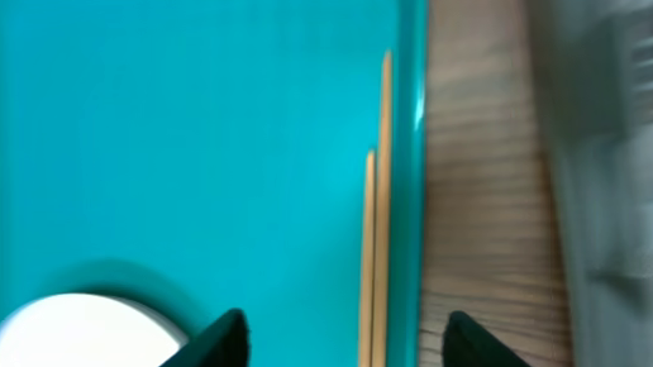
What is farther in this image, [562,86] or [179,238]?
[179,238]

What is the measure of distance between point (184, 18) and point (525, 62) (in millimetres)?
194

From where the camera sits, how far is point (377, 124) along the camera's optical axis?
0.218m

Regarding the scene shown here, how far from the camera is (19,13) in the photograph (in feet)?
0.922

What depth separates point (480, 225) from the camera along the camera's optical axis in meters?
0.207

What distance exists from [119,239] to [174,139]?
0.077 meters

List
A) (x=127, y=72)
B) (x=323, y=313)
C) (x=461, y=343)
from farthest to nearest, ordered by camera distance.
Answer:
(x=127, y=72) → (x=323, y=313) → (x=461, y=343)

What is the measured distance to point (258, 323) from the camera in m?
0.244

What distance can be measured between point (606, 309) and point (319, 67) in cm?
18.5

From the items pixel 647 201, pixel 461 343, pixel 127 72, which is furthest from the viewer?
pixel 127 72

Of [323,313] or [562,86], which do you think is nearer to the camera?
[562,86]

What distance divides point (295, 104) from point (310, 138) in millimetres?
21

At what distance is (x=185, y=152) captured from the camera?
0.253 meters

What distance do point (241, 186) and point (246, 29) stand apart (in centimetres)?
9.0

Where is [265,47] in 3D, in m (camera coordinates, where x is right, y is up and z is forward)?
(-0.035, 0.077, 0.234)

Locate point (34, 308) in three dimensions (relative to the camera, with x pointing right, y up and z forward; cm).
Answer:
(-18.8, -8.1, 27.2)

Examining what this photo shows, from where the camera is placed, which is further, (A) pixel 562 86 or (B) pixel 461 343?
(A) pixel 562 86

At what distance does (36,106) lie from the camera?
0.283 m

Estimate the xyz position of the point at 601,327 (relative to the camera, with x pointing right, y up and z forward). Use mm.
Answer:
(127, -66, 182)

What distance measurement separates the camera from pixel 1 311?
303 millimetres

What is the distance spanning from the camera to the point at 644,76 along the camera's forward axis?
0.177 metres

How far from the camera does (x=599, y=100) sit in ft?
0.602

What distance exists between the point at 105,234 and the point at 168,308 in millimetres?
65
